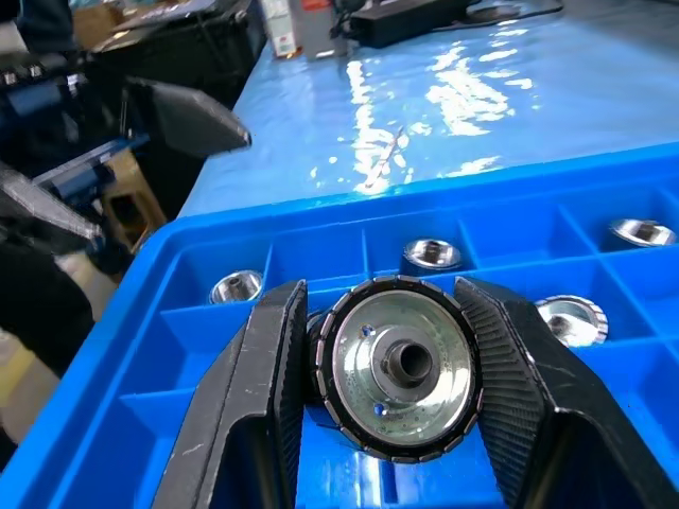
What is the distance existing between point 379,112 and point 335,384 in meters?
0.462

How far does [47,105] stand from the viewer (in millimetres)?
151

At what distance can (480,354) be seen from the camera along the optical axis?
0.081m

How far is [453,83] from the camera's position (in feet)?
1.719

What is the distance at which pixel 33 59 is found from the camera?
0.495ft

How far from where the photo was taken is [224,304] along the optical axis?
0.677 ft

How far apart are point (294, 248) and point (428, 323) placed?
0.158m

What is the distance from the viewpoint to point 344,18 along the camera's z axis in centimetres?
71.2

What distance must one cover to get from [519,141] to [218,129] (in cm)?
30.4

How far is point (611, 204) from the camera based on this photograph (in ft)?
0.708

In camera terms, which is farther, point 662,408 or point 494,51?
point 494,51

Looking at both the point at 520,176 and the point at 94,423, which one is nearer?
the point at 94,423

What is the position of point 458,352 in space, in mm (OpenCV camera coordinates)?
(25, 19, 82)

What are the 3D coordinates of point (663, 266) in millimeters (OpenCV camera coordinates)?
(151, 6, 184)

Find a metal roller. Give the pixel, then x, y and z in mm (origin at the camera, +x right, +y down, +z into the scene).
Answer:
(403, 366), at (14, 21, 79)

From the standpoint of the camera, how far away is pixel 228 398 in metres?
0.062

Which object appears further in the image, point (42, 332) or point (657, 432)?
point (42, 332)

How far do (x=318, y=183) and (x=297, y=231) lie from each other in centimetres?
16.4
